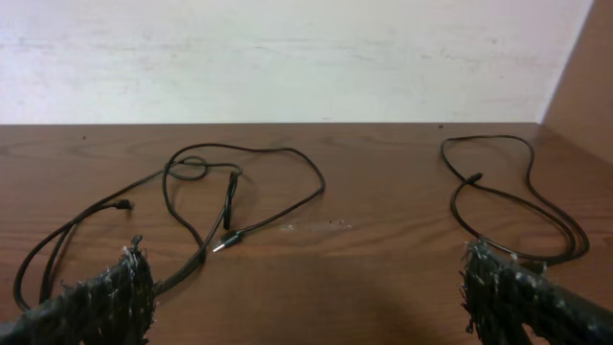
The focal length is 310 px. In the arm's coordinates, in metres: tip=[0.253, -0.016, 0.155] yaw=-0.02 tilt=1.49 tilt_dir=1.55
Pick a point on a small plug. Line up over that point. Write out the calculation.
Small plug: pixel (231, 239)
Where the gripper would land: below the picture
Gap right in the picture ≈ -0.078 m
Gap up in the picture ≈ 0.190 m
Picture right, in the arm's axes = (cos(yaw), sin(yaw)) = (cos(-0.02), sin(-0.02)) = (1.000, -0.020)
Picture up, in the arm's axes = (-sin(yaw), cos(yaw)) = (0.020, 1.000)
Move = gap right · picture right + gap up · picture up = -0.078 · (1.000, -0.020) + 0.190 · (0.020, 1.000) = (-0.074, 0.192) m
Target = tip + move = (0.253, -0.016) + (-0.074, 0.192) = (0.179, 0.176) m
Distance to move = √((-0.074)² + 0.192²) = 0.206 m
Already lined up (within 0.02 m)? 0.206 ≥ 0.02, so no
